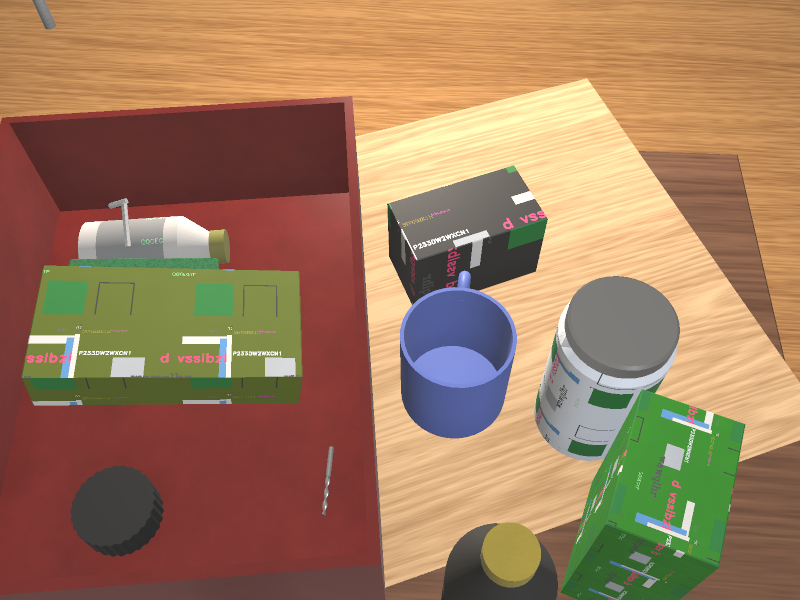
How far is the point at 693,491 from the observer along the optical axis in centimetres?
44.5

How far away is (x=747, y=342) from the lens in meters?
0.68

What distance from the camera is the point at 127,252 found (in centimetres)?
67.2

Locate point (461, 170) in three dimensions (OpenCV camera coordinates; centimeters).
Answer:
(6.2, -13.1, 79.4)

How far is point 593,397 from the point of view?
0.53m

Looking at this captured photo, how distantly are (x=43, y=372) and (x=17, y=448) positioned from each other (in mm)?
163

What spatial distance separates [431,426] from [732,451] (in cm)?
23.8

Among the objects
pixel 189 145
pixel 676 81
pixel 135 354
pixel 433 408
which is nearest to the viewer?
pixel 135 354

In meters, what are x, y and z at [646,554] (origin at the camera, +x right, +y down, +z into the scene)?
(0.140, 0.145, 0.447)

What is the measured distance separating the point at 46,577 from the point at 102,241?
0.27 metres

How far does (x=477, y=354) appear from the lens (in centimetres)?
67.2

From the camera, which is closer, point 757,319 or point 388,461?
point 388,461

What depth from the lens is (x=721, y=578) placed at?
22.57 inches

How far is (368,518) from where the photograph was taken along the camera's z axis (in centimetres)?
47.8

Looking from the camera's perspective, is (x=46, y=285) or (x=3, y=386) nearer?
(x=46, y=285)

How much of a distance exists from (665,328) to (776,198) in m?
1.34

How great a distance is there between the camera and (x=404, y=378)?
0.61m
